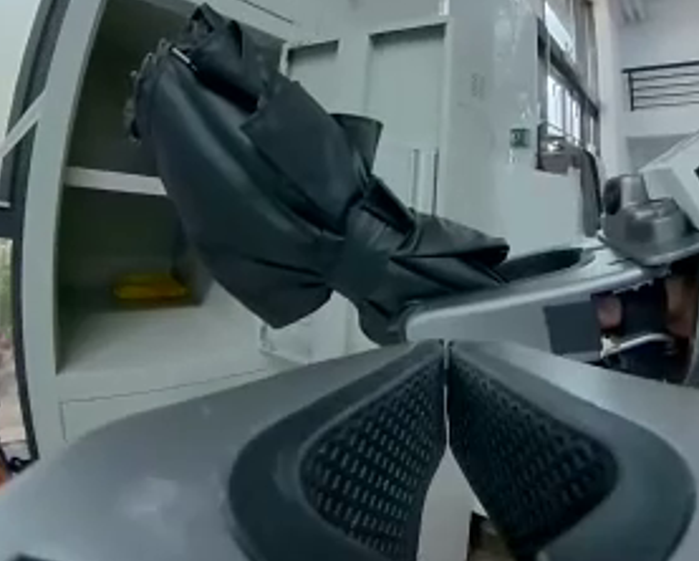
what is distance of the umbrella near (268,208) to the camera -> 156 millimeters or so.
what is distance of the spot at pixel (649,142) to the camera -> 4440 millimeters or so.
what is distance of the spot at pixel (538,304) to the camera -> 132 millimeters or so.
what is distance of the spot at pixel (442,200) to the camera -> 374 millimeters or so.
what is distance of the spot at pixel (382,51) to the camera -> 395 millimeters or so.
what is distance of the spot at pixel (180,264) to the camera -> 792 millimeters or so.
